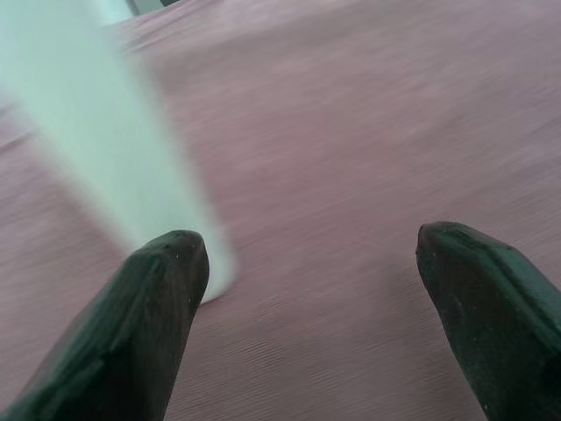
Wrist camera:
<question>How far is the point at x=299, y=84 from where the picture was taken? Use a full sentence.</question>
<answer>From the lens, the point at x=299, y=84 is about 278 millimetres away.</answer>
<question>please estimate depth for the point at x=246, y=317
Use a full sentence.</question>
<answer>From the lens, the point at x=246, y=317 is about 131 millimetres away.</answer>
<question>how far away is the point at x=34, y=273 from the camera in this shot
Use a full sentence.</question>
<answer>The scene depth at the point at x=34, y=273 is 173 millimetres.</answer>
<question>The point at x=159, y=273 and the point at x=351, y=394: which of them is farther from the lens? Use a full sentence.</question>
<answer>Between the point at x=159, y=273 and the point at x=351, y=394, the one lying at greater depth is the point at x=351, y=394.</answer>
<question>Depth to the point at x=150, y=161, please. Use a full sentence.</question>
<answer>By my estimate, the point at x=150, y=161 is 100 millimetres from the camera.</answer>
